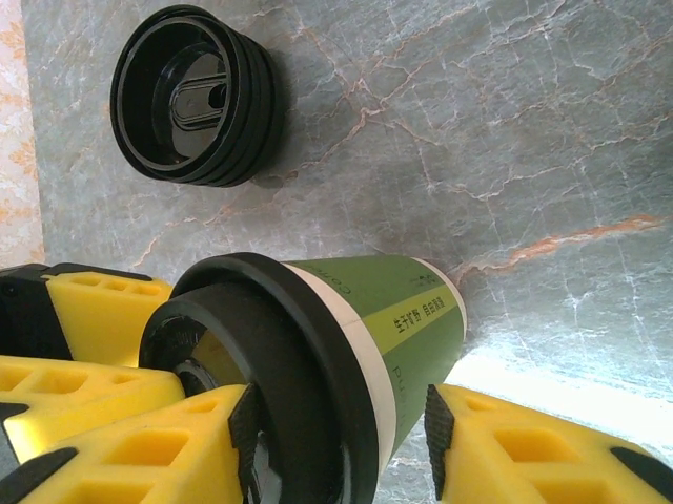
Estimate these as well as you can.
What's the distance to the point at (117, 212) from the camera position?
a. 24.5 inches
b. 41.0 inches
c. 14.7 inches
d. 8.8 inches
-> c.
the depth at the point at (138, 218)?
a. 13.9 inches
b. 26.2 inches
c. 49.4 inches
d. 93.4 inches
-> a.
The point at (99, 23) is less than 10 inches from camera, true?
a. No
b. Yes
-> a.
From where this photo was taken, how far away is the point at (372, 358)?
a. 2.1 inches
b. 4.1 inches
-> b.
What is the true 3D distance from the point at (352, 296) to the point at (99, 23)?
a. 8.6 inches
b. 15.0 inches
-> b.
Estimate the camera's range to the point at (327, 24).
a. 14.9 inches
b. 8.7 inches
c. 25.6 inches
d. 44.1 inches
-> b.
